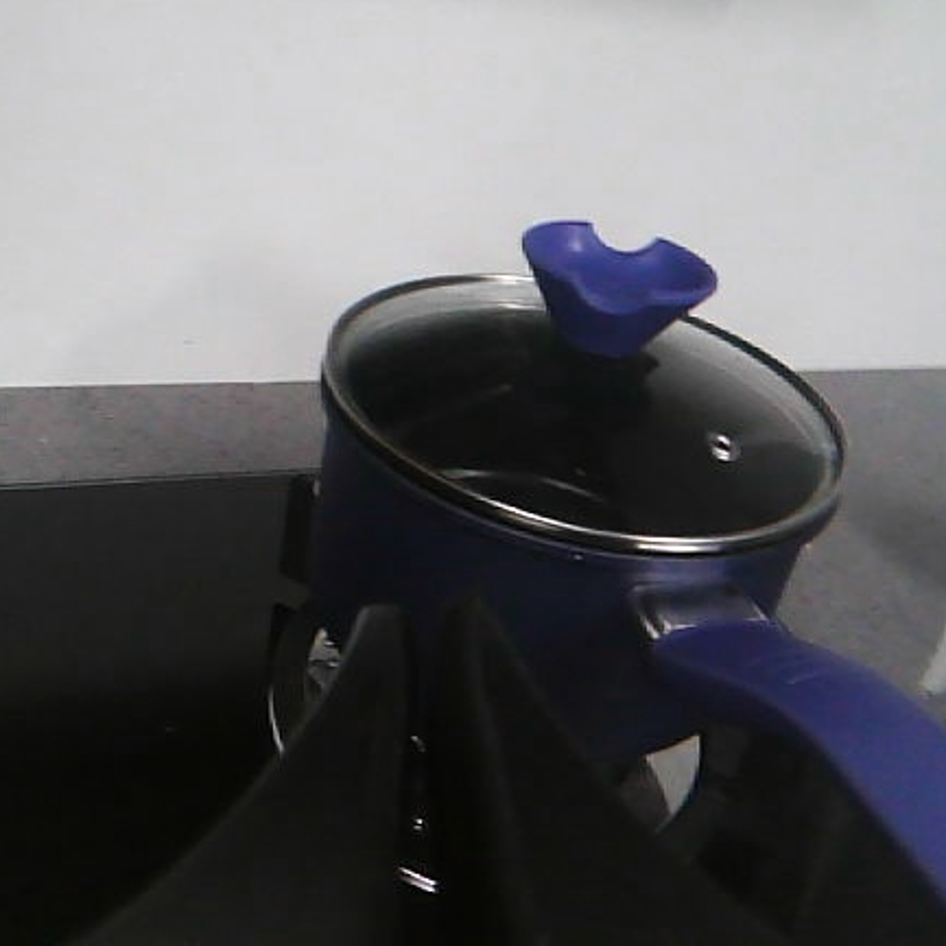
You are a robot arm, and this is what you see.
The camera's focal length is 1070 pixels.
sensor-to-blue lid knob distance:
0.314 meters
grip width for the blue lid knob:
0.045 meters
